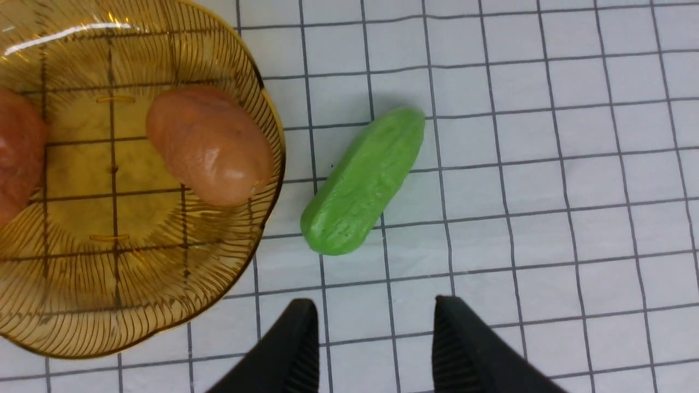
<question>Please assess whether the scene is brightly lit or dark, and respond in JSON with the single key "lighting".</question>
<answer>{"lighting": "brightly lit"}</answer>
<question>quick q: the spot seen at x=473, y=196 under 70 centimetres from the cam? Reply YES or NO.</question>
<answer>YES</answer>
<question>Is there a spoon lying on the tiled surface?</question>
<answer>No, there is no spoon on the tiled surface.</answer>
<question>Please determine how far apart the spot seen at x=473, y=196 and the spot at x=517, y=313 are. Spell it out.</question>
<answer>nine centimetres</answer>
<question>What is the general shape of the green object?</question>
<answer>The green object is elongated, with rounded ends.</answer>
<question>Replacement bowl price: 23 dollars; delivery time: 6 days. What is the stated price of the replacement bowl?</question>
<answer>23 dollars</answer>
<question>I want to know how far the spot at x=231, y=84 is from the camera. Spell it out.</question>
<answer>thirty-six centimetres</answer>
